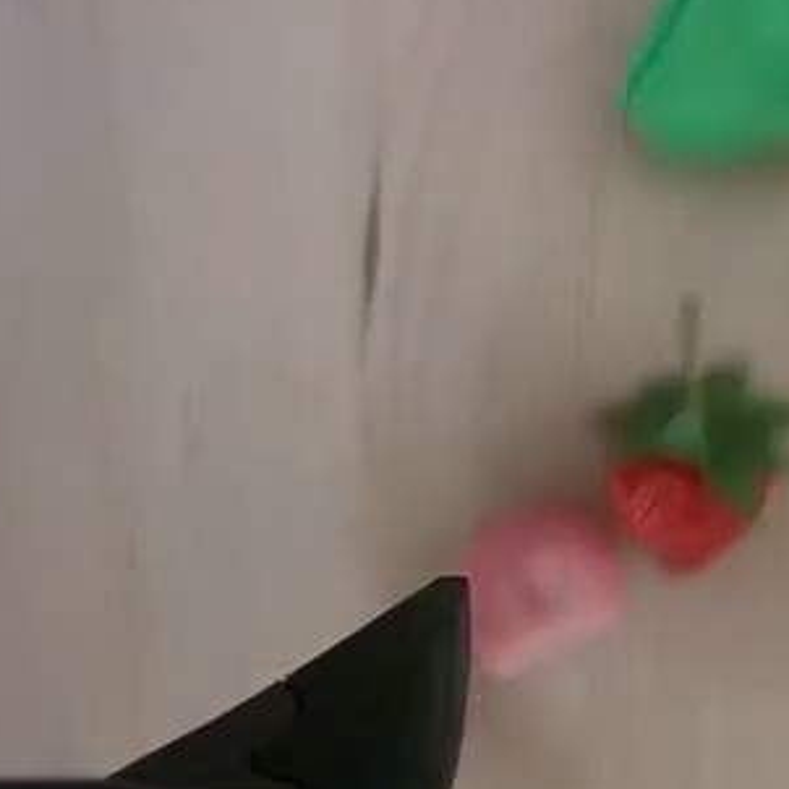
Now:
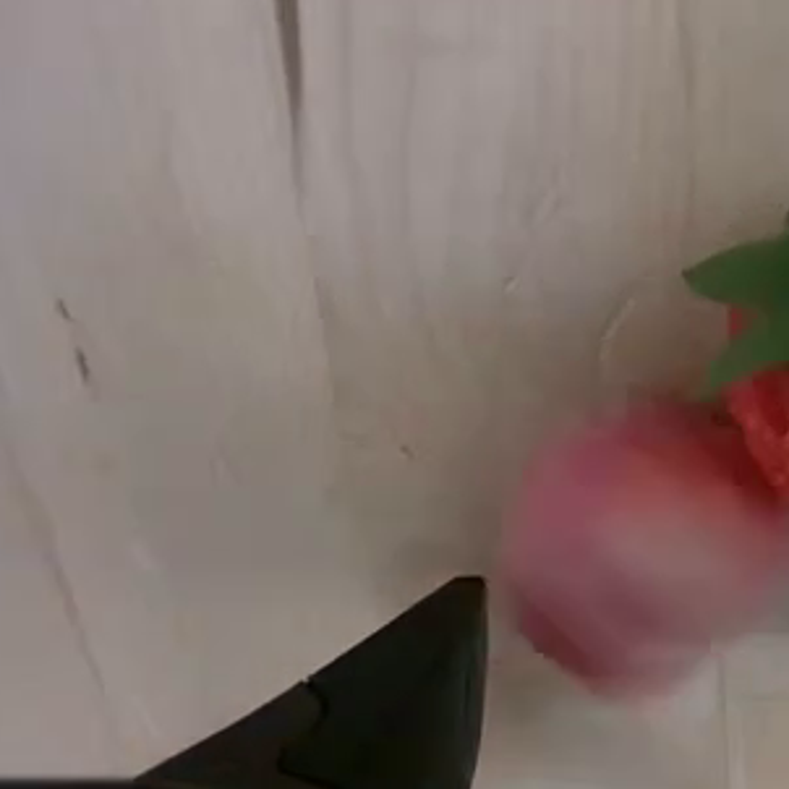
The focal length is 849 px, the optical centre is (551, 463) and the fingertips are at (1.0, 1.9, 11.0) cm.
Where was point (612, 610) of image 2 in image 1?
[529, 617]
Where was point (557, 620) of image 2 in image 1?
[500, 614]
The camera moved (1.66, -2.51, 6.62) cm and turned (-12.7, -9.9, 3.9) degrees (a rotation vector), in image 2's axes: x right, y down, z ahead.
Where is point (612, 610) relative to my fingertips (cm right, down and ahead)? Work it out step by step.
In image 1: (529, 617)
Lens distortion: small
Without the rotation = (529, 617) rotated by (12.7, 9.9, -3.9) degrees = (680, 424)
Disparity in y = 424 - 610 = -186 px
Pixels from centre = 424 - 463 = -39 px
Depth = (focal length * move down - pixels from centre * move ahead) / disparity = (849 * (-2.51) - (-39) * 6.62) / (-186) = (-2130.99 - (-258.18)) / (-186) = -1872.81 / (-186) = 10.1 cm
Right of the camera = (x - centre x) * depth / focal length = (612 - 551) * 10.1 / 849 = 0.7 cm
Down from the camera = (y - centre y) * depth / focal length = (610 - 463) * 10.1 / 849 = 1.7 cm
From the fingertips = (right, down, depth) - fingertips = (0.7, 1.7, 10.1) - (1.0, 1.9, 11.0) = (-0.3, -0.2, -0.9) cm
Between the fingers? yes
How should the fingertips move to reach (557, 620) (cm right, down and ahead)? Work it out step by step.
In image 1: (500, 614)
Lens distortion: small
Without the rotation = (500, 614) rotated by (12.7, 9.9, -3.9) degrees = (651, 422)
Disparity in y = 422 - 620 = -198 px
Pixels from centre = 422 - 463 = -41 px
Depth = (focal length * move down - pixels from centre * move ahead) / disparity = (849 * (-2.51) - (-41) * 6.62) / (-198) = (-2130.99 - (-271.42)) / (-198) = -1859.57 / (-198) = 9.4 cm
Right of the camera = (x - centre x) * depth / focal length = (557 - 551) * 9.4 / 849 = 0.1 cm
Down from the camera = (y - centre y) * depth / focal length = (620 - 463) * 9.4 / 849 = 1.7 cm
From the fingertips = (right, down, depth) - fingertips = (0.1, 1.7, 9.4) - (1.0, 1.9, 11.0) = (-0.9, -0.2, -1.6) cm
Between the fingers? yes
